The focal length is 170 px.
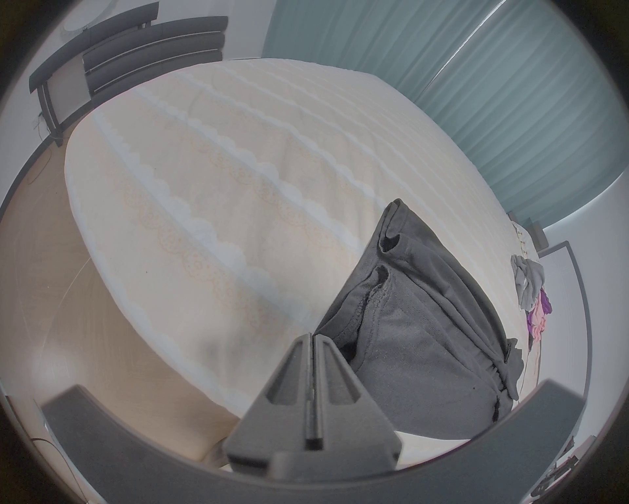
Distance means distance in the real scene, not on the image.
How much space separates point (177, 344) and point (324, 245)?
12.8 cm

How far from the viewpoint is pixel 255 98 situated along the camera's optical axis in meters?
0.191

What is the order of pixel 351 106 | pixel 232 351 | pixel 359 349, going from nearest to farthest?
pixel 232 351
pixel 359 349
pixel 351 106

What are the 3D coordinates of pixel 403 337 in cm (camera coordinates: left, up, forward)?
(-8.2, -7.9, 13.5)

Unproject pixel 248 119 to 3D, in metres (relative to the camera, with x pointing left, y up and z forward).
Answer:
(0.080, 0.161, 0.166)

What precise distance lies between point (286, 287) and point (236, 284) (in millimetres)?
35

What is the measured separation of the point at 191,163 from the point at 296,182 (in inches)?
3.92

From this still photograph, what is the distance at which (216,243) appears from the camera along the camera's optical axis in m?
0.109

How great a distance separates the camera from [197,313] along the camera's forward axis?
3.56 inches

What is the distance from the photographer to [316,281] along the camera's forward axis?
0.128 metres

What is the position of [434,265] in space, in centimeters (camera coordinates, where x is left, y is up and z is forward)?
(-13.9, -1.6, 17.1)

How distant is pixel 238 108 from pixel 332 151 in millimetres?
138

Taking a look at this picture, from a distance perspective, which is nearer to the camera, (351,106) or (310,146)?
(310,146)

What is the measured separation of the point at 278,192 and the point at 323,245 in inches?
2.40

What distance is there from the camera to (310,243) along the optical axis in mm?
137

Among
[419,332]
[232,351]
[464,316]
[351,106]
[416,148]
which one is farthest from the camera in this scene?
[416,148]

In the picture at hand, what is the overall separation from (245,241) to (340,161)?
0.152 m

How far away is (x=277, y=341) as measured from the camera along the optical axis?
103 millimetres

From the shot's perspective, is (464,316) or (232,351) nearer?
(232,351)

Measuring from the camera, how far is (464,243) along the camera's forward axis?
25.3 cm

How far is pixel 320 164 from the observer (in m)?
0.175

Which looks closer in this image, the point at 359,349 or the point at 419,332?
the point at 359,349

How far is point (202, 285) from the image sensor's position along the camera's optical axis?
9.7 centimetres
